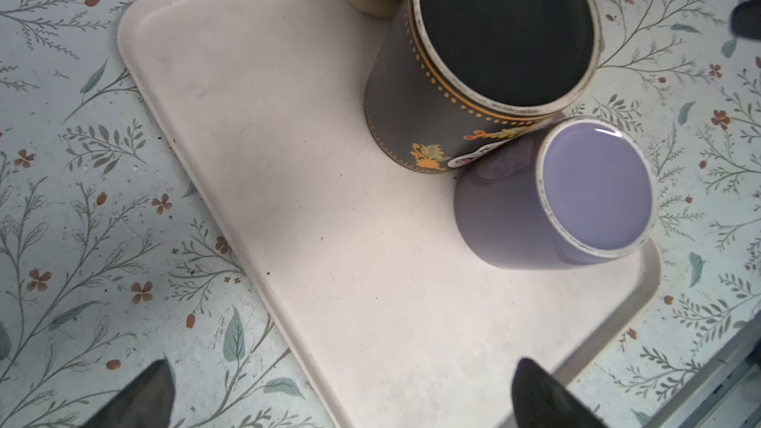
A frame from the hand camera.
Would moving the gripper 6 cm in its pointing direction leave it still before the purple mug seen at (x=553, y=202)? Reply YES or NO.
YES.
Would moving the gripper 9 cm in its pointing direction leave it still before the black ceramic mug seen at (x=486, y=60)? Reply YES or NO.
YES.
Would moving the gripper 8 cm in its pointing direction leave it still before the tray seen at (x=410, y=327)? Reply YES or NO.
YES.
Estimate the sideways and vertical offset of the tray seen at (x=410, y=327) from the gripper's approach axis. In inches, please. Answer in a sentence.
In the gripper frame, pointing the fingers straight at the tray seen at (x=410, y=327) calls for a shift of 1.9 in to the right and 4.4 in down.
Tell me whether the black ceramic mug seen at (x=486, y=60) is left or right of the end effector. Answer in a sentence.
With respect to the fingers, the black ceramic mug seen at (x=486, y=60) is located on the right.
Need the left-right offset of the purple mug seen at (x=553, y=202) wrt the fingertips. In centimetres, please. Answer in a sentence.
Centering the tool tip on the purple mug seen at (x=553, y=202) calls for a sideways translation of 11.3 cm to the right.
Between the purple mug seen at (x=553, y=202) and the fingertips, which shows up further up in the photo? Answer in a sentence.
The purple mug seen at (x=553, y=202) is further up in the photo.
